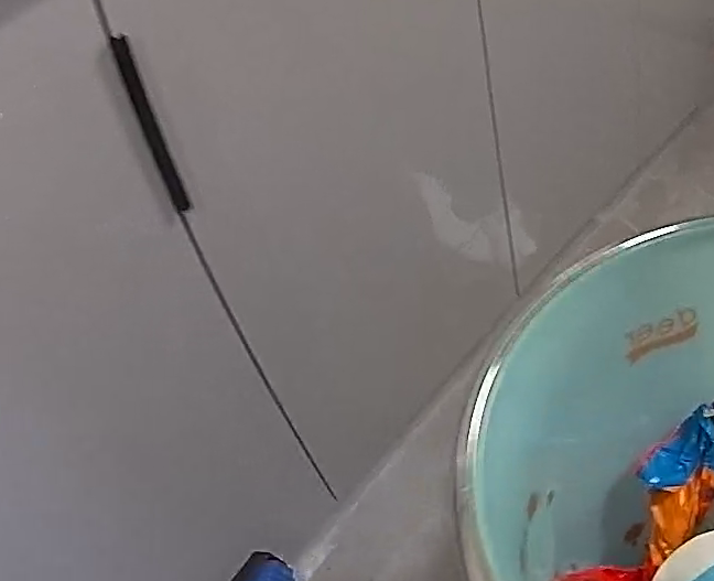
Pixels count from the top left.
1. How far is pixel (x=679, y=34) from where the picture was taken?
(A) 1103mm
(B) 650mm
A
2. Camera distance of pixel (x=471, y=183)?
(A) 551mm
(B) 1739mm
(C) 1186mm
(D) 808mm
D
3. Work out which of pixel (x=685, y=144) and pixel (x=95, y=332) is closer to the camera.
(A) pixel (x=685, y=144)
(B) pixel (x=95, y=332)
B
